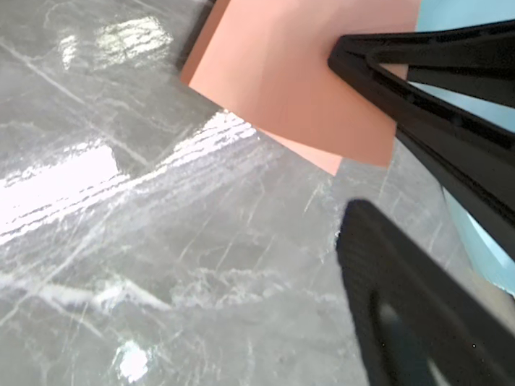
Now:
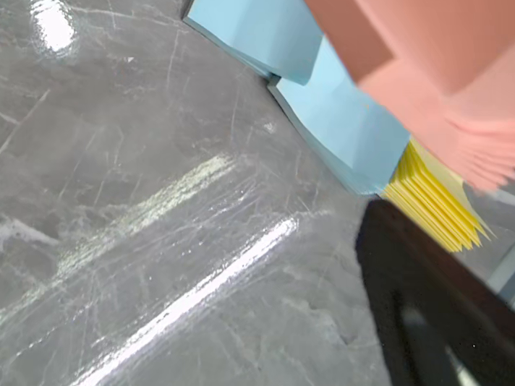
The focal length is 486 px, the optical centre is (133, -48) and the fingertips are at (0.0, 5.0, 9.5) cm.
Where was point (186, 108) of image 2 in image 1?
[340, 165]
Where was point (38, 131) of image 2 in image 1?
[170, 177]
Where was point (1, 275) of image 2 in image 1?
[101, 341]
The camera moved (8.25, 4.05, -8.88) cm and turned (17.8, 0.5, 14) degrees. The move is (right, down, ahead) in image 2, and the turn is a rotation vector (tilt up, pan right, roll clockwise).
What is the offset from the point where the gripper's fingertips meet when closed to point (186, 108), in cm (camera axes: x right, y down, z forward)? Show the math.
Same point in image 1: (340, 165)
Lens distortion: small
Without the rotation = (340, 165) rotated by (-17.8, -0.5, -14) degrees = (450, 304)
Disparity in x = 450 - 186 = 264 px
Pixels from centre = 450 - 133 = 317 px
Depth = (focal length × move right - pixels from centre × move ahead) / disparity = (486 × 8.25 - 317 × (-8.88)) / 264 = (4009.5 - (-2814.96)) / 264 = 6824.46 / 264 = 25.9 cm
Right of the camera ≈ 2.8 cm
Down from the camera ≈ 7.8 cm
From the fingertips = (right, down, depth) - fingertips = (2.8, 7.8, 25.9) - (0.0, 5.0, 9.5) = (2.8, 2.8, 16.4) cm
Between the fingers? no
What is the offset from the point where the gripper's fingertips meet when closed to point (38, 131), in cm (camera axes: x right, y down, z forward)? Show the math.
Same point in image 1: (170, 177)
Lens distortion: small
Without the rotation = (170, 177) rotated by (-17.8, -0.5, -14) degrees = (260, 377)
Disparity in y = 377 - 131 = 246 px
Pixels from centre = 377 - (-48) = 425 px
Depth = (focal length × move down - pixels from centre × move ahead) / disparity = (486 × 4.05 - 425 × (-8.88)) / 246 = (1968.3 - (-3774)) / 246 = 5742.3 / 246 = 23.3 cm
Right of the camera ≈ -4.5 cm
Down from the camera ≈ 8.1 cm
From the fingertips = (right, down, depth) - fingertips = (-4.5, 8.1, 23.3) - (0.0, 5.0, 9.5) = (-4.5, 3.1, 13.8) cm
Between the fingers? no
